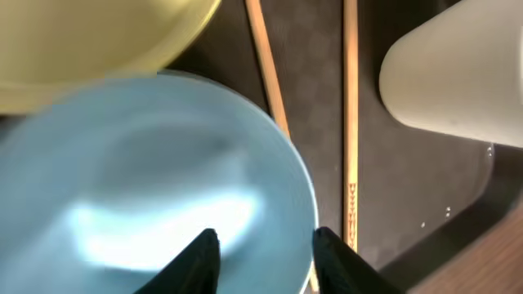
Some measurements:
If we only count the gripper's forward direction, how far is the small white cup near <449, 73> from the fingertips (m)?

0.043m.

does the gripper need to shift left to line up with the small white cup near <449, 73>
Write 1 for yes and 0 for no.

0

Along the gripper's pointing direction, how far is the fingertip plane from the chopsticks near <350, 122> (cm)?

7.7cm.

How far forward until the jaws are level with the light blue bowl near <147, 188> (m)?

0.033m.

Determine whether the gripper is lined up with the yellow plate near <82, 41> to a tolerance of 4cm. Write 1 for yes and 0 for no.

0

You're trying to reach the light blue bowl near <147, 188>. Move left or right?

Left.

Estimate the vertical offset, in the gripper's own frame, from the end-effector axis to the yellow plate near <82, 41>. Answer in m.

Up by 0.063m.

